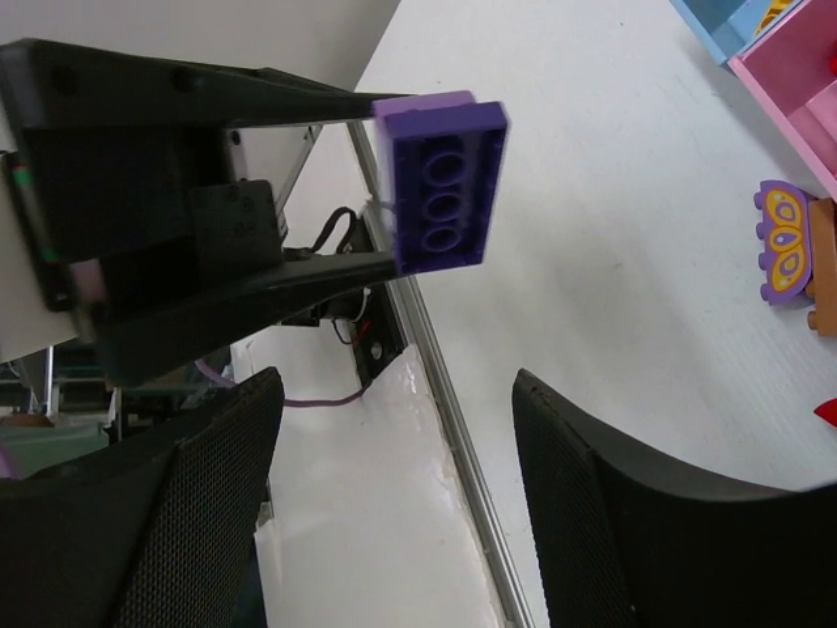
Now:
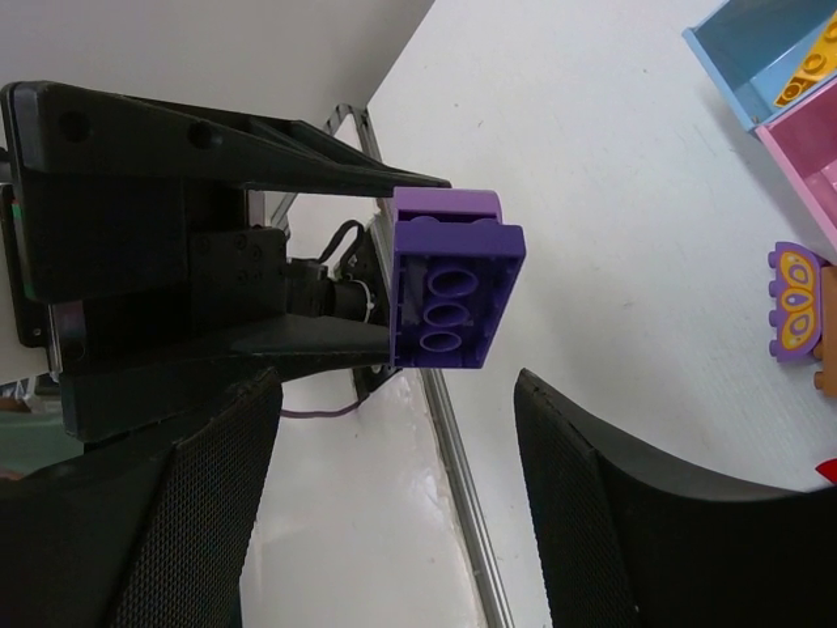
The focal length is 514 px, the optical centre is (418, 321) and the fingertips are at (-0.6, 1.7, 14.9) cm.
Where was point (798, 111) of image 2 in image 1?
[770, 39]
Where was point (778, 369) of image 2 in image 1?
[772, 314]
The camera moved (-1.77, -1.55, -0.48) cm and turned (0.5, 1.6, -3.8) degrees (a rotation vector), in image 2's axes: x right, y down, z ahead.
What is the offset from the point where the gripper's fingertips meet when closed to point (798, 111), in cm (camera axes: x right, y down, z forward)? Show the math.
Match in image 1: (770, 39)
Lens distortion: small
Without the rotation = (770, 39) rotated by (-0.5, -1.6, 3.8) degrees = (765, 73)
Shift in y = 73 − 111 = -38 px
Pixels from centre = 73 − 321 = -248 px
Depth = (focal length × move down − pixels from centre × move ahead) ÷ shift = (514 × (-1.55) − (-248) × (-0.48)) ÷ (-38) = (-796.7 − 119.04) ÷ (-38) = -915.74 ÷ (-38) = 24.1 cm
Right of the camera ≈ 18.1 cm
Down from the camera ≈ -10.0 cm
From the fingertips = (right, down, depth) − fingertips = (18.1, -10.0, 24.1) − (-0.6, 1.7, 14.9) = (18.7, -11.7, 9.2) cm
Between the fingers? no
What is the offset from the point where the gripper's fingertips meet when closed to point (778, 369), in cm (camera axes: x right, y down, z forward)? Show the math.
Match in image 1: (772, 314)
Lens distortion: small
Without the rotation = (772, 314) rotated by (-0.5, -1.6, 3.8) degrees = (751, 341)
Shift in y = 341 − 369 = -28 px
Pixels from centre = 341 − 321 = 20 px
Depth = (focal length × move down − pixels from centre × move ahead) ÷ shift = (514 × (-1.55) − 20 × (-0.48)) ÷ (-28) = (-796.7 − (-9.6)) ÷ (-28) = -787.1 ÷ (-28) = 28.1 cm
Right of the camera ≈ 20.0 cm
Down from the camera ≈ 2.7 cm
From the fingertips = (right, down, depth) − fingertips = (20.0, 2.7, 28.1) − (-0.6, 1.7, 14.9) = (20.6, 1.0, 13.2) cm
Between the fingers? no
